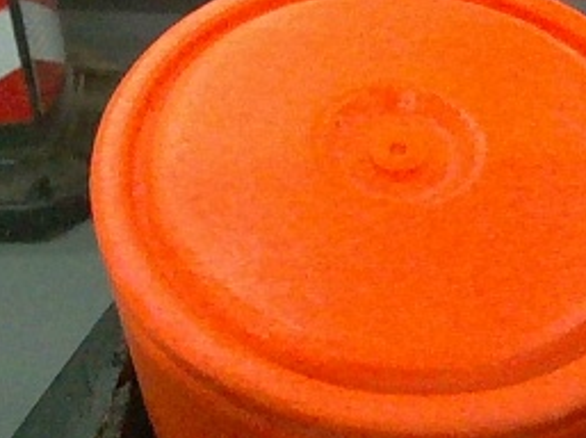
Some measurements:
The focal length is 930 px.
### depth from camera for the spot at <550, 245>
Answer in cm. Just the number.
6.5

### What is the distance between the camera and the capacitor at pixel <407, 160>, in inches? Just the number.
2.7

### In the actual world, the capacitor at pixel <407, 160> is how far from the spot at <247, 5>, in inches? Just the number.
0.8

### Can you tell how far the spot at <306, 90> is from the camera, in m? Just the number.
0.070

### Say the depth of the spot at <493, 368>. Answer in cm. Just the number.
6.2

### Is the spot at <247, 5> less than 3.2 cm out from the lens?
no

